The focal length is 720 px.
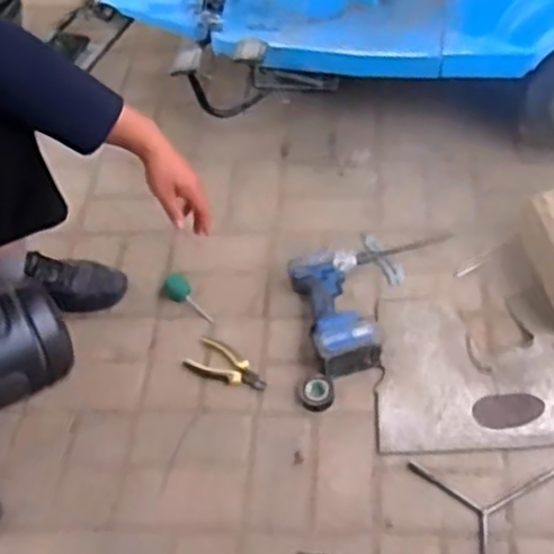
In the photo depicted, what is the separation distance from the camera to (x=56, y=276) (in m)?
1.31

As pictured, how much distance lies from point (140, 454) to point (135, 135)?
49.7cm

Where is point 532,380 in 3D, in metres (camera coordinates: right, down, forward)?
(0.405, 0.164, 1.114)

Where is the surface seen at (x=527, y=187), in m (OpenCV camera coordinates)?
(0.500, -0.179, 1.413)

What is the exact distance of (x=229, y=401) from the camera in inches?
46.95

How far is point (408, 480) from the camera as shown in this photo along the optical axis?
3.522ft

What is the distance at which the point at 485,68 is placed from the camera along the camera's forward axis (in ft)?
4.26

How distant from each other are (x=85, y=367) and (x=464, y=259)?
704 millimetres

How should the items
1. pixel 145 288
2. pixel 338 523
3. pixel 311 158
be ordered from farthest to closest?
pixel 311 158, pixel 145 288, pixel 338 523

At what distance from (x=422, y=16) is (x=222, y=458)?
3.169 ft

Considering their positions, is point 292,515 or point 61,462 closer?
point 292,515

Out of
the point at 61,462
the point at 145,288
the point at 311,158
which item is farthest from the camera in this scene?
the point at 311,158

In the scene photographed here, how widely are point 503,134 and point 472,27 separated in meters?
0.30

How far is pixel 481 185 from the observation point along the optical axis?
143.7cm

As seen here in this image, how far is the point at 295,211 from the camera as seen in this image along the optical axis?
1.44m

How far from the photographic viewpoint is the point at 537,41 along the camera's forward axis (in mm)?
1260

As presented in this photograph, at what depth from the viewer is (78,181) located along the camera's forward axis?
1.53 metres

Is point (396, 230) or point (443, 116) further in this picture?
point (443, 116)

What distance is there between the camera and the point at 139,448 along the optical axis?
1.17m

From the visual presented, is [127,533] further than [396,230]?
No

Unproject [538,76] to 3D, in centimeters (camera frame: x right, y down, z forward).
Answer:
(48.5, -37.2, 131.9)

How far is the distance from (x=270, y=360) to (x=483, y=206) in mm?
534

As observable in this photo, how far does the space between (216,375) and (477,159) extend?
2.344ft
